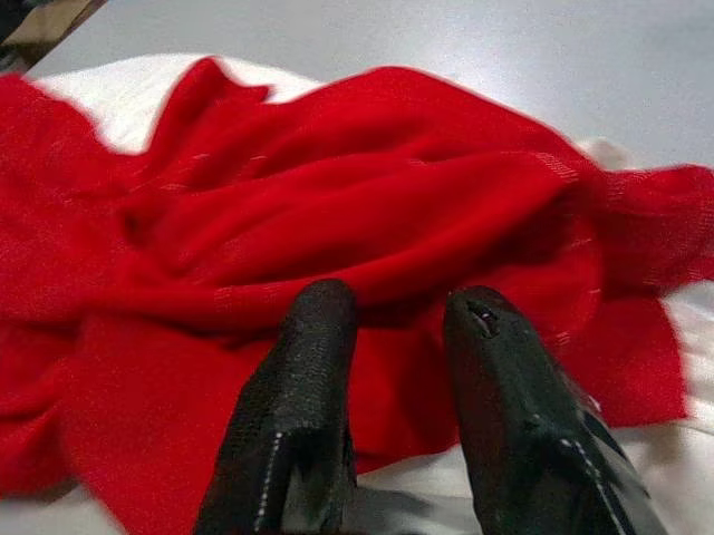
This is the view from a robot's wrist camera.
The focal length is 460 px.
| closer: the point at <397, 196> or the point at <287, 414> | the point at <287, 414> |
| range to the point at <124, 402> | 12.9 cm |
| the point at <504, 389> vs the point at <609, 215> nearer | the point at <504, 389> |
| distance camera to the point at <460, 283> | 11.3 cm |
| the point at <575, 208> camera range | 10.7 cm |
